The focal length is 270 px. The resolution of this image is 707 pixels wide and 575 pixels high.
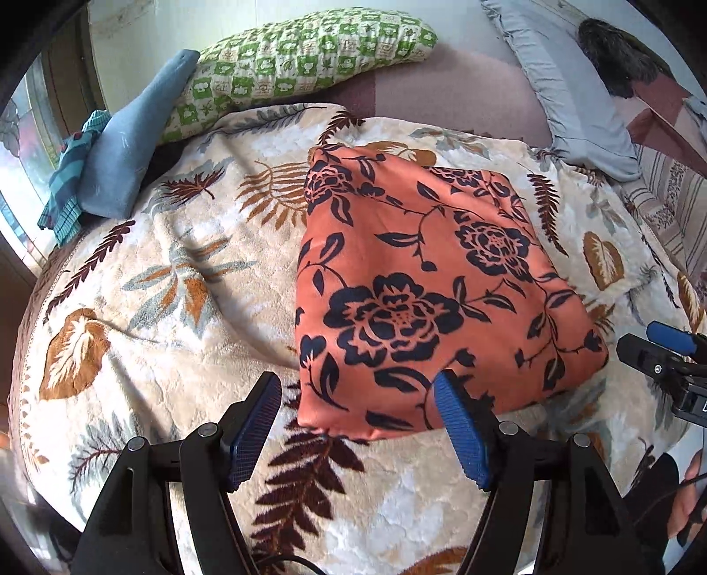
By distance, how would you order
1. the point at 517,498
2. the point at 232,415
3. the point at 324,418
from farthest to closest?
the point at 324,418, the point at 232,415, the point at 517,498

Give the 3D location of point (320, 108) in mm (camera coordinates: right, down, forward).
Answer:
(-64, -380, 443)

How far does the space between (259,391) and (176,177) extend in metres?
0.436

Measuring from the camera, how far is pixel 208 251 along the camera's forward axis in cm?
27.3

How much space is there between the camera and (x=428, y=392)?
148 millimetres

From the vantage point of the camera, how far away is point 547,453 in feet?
0.198

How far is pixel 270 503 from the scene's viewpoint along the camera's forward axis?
14.1cm

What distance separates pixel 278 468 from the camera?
156 millimetres

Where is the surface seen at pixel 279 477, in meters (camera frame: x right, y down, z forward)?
(-0.049, 0.120, 0.152)

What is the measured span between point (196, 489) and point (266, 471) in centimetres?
13.0

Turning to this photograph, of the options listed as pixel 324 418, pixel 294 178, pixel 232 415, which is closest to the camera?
pixel 232 415

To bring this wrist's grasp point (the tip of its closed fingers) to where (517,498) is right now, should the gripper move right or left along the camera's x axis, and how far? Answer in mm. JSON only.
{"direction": "right", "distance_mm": 42}

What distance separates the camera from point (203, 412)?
171 millimetres

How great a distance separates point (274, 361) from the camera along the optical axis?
21.4 centimetres

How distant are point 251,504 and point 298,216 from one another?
11.39 inches

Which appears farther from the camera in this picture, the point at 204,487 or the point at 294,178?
the point at 294,178

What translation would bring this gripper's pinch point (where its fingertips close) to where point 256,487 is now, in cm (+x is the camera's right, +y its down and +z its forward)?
(-6.6, 9.3, 1.6)

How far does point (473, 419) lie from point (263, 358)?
17.5 cm

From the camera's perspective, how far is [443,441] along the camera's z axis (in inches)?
6.60

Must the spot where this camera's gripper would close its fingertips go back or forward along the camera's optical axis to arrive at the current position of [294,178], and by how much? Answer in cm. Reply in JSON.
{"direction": "forward", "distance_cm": 21.5}

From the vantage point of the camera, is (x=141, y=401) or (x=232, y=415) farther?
(x=141, y=401)

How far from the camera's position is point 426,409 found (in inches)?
5.84

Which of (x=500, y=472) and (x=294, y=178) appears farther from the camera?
(x=294, y=178)

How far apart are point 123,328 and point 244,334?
0.479 ft

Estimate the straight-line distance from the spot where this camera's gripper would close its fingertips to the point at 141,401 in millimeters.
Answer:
194

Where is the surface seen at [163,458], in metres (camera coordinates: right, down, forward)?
(-0.058, 0.048, 0.058)
